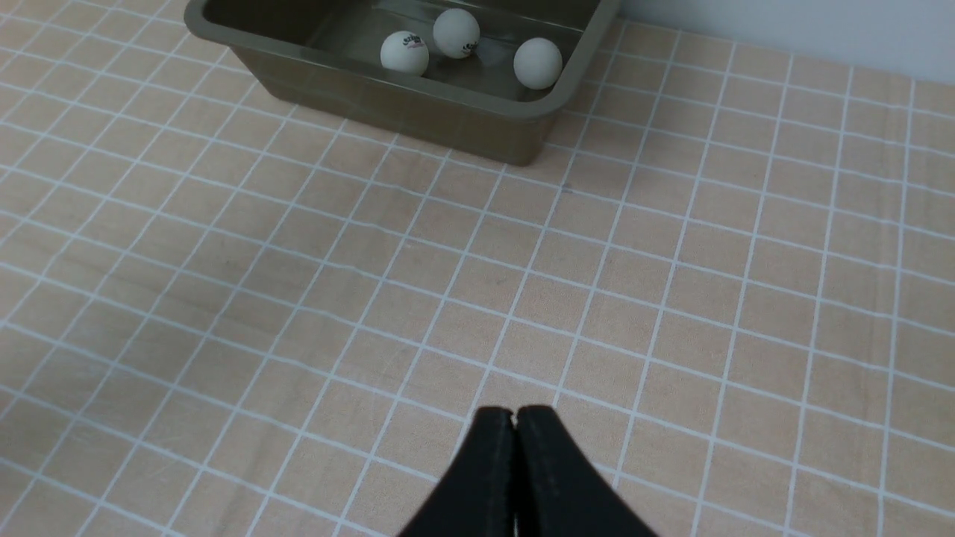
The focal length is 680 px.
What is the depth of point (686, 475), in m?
0.40
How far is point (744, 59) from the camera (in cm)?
57.4
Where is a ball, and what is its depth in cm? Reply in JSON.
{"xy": [539, 60], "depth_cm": 54.0}
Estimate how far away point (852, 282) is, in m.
0.46
